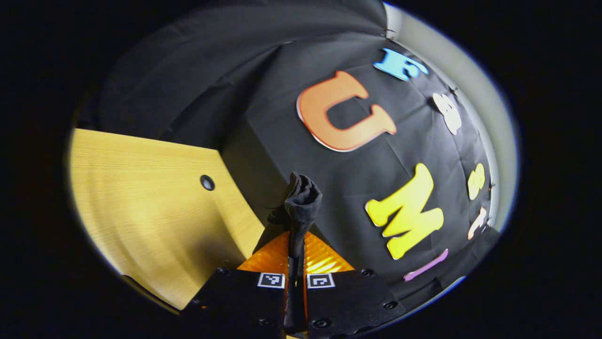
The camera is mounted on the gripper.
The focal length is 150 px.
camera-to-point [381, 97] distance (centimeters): 43.5
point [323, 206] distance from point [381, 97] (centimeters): 49.1
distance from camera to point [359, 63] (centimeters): 45.7
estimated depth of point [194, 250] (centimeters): 19.3
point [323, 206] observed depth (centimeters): 42.6
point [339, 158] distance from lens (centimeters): 42.8
